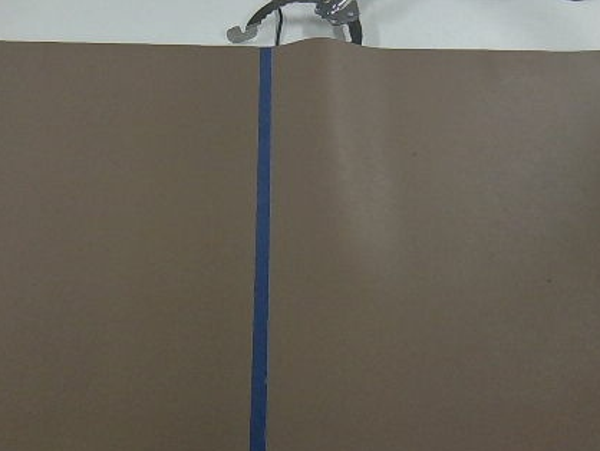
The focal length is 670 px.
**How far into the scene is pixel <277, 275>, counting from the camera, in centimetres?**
around 47.0cm

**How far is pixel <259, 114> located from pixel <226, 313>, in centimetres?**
around 17.6cm

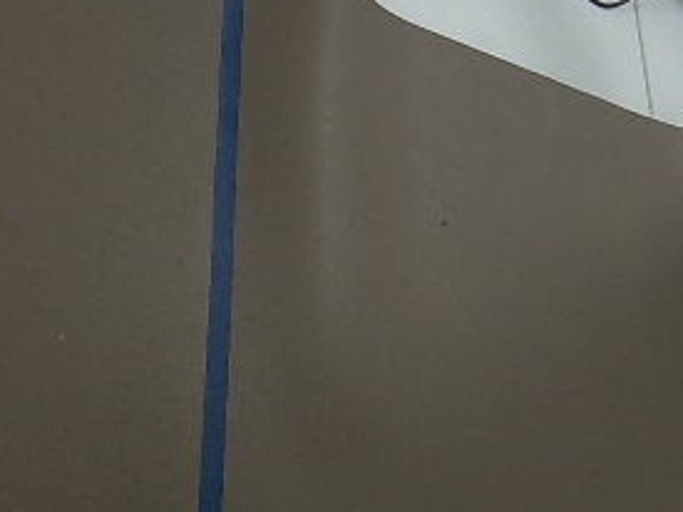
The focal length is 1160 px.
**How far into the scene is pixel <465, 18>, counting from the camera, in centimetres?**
around 80.3cm

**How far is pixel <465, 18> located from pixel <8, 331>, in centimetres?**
around 47.6cm

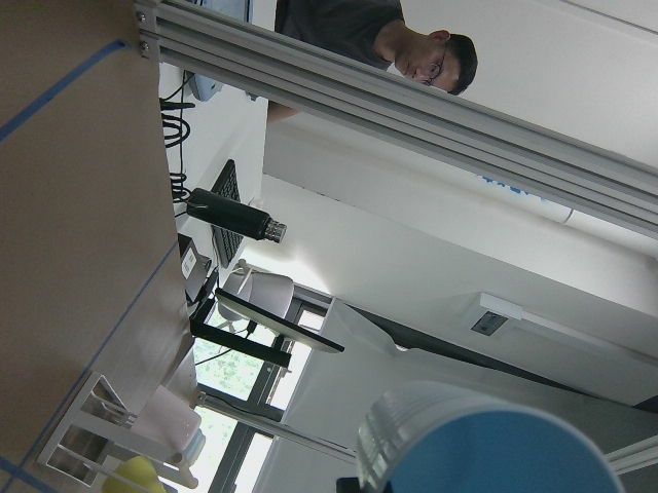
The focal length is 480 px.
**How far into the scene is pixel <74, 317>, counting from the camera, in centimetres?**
around 58.6cm

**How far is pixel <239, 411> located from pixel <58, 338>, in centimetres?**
around 93.3cm

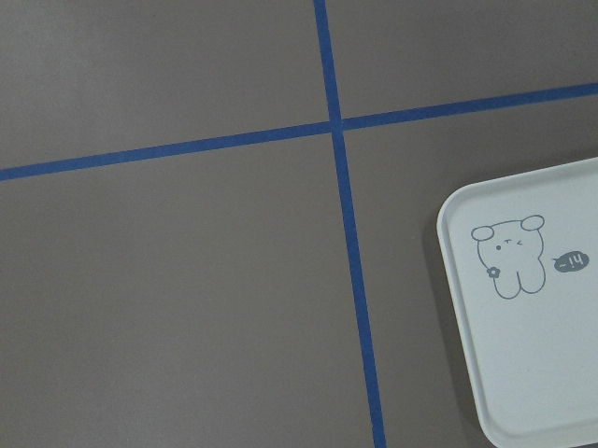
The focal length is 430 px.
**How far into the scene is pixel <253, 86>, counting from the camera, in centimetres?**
around 37.2cm

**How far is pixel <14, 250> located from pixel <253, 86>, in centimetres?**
around 25.4cm

